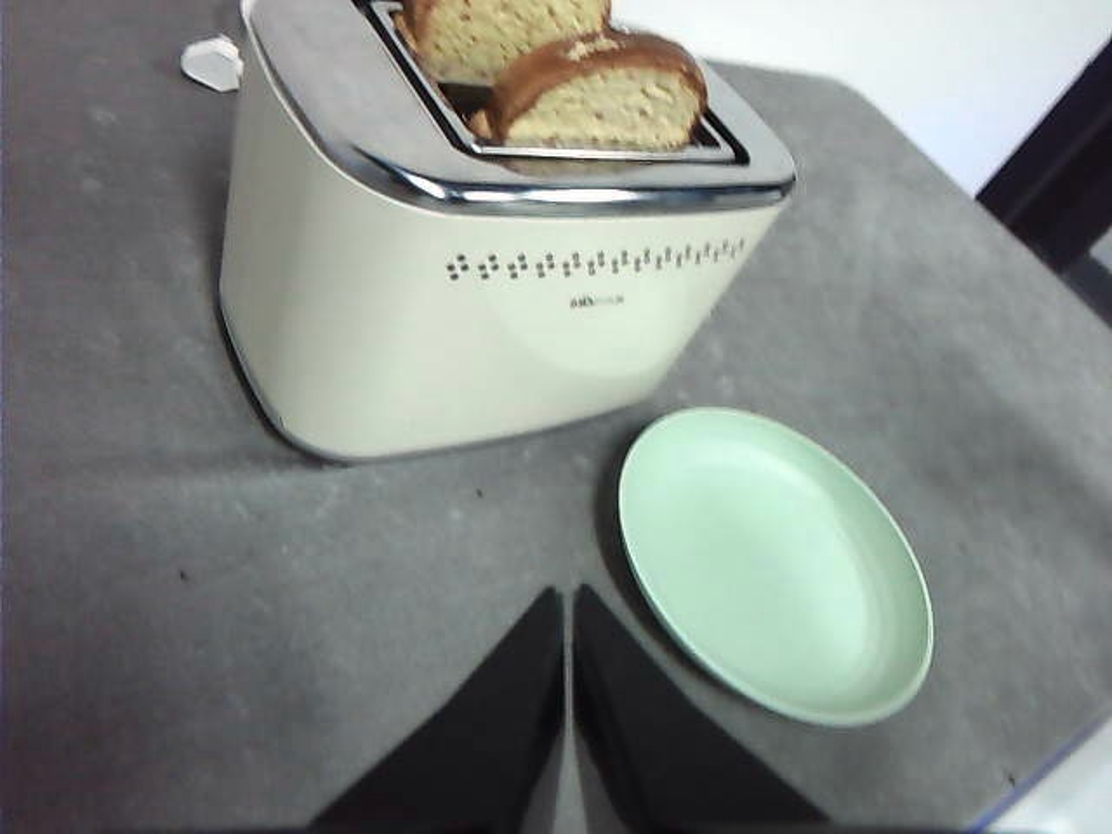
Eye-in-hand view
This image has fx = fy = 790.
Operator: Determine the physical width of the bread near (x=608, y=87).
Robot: around 0.042 meters
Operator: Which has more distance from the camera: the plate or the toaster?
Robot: the plate
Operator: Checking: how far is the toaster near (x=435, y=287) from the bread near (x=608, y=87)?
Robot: around 0.104 meters
